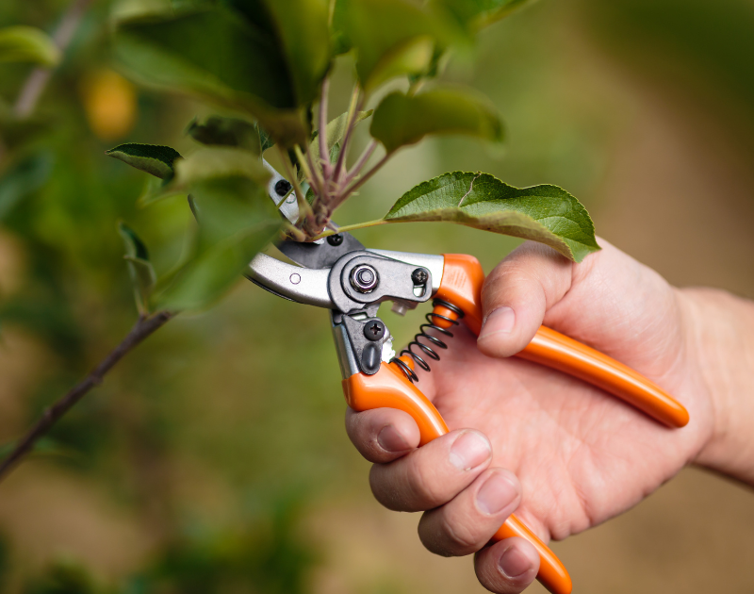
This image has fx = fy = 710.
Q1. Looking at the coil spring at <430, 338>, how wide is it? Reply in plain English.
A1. roughly 12 mm

